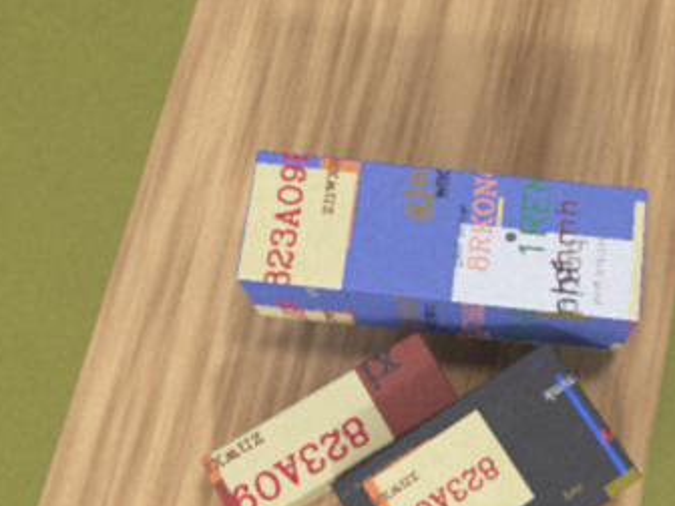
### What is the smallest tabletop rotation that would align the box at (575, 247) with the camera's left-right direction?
8°

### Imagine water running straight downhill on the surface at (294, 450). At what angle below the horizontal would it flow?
0°

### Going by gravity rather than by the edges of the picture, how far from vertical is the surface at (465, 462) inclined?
90°

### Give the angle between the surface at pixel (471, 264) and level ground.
0°

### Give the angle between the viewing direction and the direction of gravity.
15°

